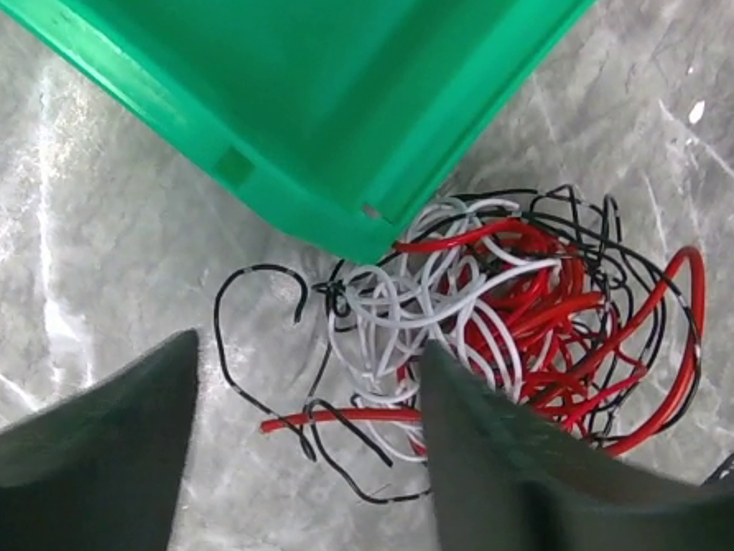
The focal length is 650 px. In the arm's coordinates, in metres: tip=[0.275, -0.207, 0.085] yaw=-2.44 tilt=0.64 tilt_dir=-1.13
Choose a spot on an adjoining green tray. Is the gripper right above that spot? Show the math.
Adjoining green tray: at (323, 35)
Where the gripper would land: (278, 267)
Offset right in the image ~ 0.015 m
Offset up in the image ~ 0.075 m
Image right, in the arm's axes = (cos(yaw), sin(yaw)) = (cos(-2.44), sin(-2.44)) = (-0.764, -0.645)
Image up, in the arm's axes = (-sin(yaw), cos(yaw)) = (0.645, -0.764)
Move = offset right * image right + offset up * image up = 0.015 * (-0.764, -0.645) + 0.075 * (0.645, -0.764) = (0.037, -0.067) m
Goal = tip + move = (0.275, -0.207) + (0.037, -0.067) = (0.312, -0.274) m
Distance to move = sqrt(0.037**2 + (-0.067)**2) = 0.077 m
Lined up (within 0.02 m)? 0.077 >= 0.02, so no
